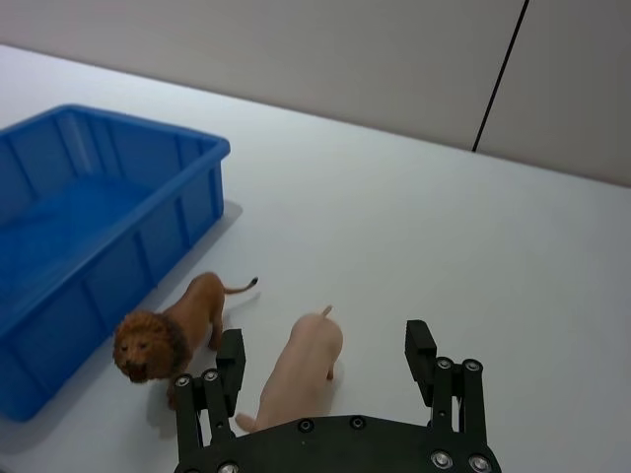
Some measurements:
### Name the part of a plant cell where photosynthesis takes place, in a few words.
The chloroplast

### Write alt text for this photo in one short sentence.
A black gripper reaches toward a toy lion and a toy pig beside a blue bin on a white table.

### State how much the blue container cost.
Can't tell from a photo.

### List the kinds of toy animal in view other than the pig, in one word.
Lion

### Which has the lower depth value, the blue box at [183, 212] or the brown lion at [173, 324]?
The brown lion

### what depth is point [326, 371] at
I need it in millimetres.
214 mm

